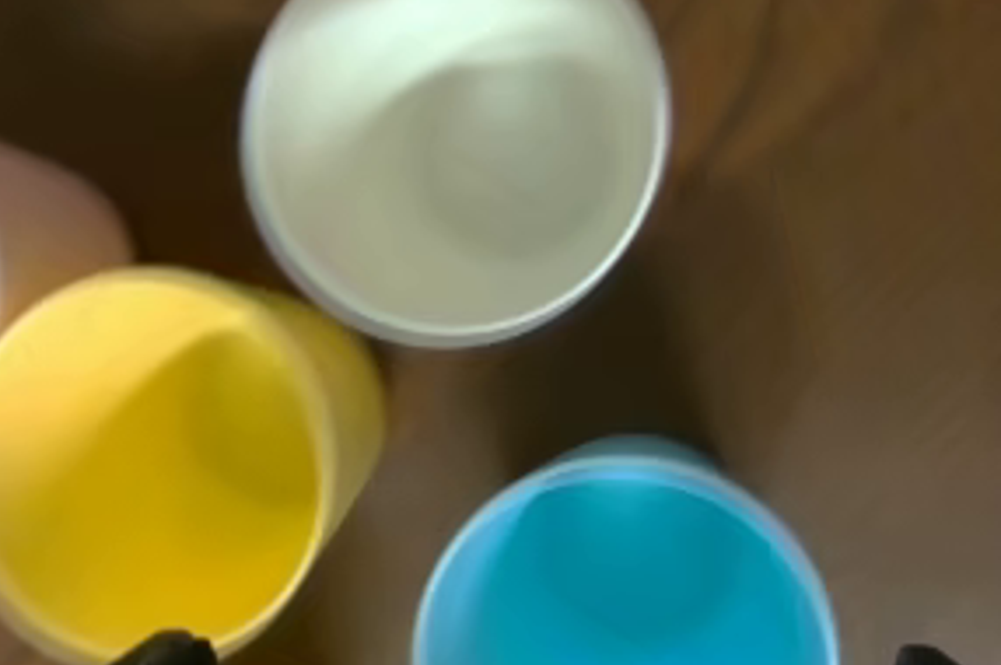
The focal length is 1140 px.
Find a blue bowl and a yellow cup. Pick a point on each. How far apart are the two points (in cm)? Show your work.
Blue bowl: at (628, 656), depth ≈ 27.8 cm
Yellow cup: at (169, 425), depth ≈ 28.4 cm
Offset across the image ≈ 12.7 cm
Depth offset = 28.4 - 27.8 = 0.6 cm
Distance = √(offset across the image² + depth offset²) = √(12.7² + 0.6²) = 12.7 cm
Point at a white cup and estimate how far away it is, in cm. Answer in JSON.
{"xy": [456, 103], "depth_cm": 28.2}
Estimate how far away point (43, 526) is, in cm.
23.0
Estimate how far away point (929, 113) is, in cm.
27.4
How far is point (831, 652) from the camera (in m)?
0.20
